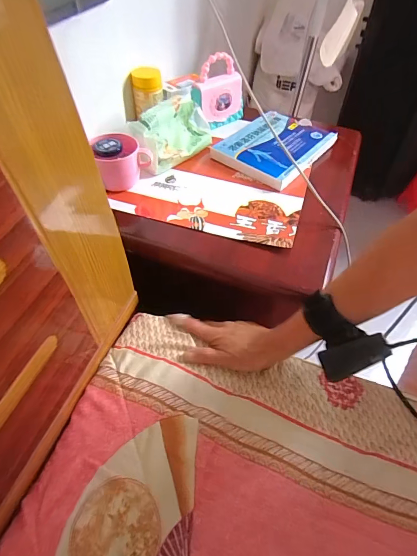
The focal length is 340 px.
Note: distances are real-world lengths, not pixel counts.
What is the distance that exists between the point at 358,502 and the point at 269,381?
0.468 ft

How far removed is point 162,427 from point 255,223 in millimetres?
309

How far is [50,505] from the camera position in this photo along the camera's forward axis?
331mm

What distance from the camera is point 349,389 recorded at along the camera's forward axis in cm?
41.3

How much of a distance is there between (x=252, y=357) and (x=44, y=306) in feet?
0.743

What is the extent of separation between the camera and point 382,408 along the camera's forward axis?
40.2cm

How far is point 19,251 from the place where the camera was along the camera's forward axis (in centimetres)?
27.4

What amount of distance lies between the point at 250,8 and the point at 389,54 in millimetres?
554

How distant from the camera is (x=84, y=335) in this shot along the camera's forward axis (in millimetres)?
450

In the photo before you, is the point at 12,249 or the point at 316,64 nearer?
the point at 12,249

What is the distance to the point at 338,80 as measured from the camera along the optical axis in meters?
1.241

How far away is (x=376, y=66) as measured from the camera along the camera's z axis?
1280 mm

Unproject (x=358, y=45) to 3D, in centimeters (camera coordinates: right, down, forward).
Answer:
(50.6, -78.6, 116.6)

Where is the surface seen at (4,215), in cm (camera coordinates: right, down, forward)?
(-15.0, -4.6, 25.3)

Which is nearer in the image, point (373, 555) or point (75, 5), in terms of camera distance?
point (373, 555)

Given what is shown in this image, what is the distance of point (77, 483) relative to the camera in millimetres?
343

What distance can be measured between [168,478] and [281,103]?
4.452ft

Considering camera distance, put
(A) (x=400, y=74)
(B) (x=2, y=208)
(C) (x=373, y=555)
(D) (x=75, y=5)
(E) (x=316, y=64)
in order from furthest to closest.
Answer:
(A) (x=400, y=74) → (E) (x=316, y=64) → (D) (x=75, y=5) → (C) (x=373, y=555) → (B) (x=2, y=208)

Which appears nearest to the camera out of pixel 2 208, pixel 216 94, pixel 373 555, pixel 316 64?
pixel 2 208

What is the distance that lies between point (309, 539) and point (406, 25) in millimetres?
1529

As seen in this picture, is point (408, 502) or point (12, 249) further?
point (408, 502)

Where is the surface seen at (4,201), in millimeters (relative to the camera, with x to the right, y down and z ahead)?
(-148, -56, 251)

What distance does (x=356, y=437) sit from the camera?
1.236ft
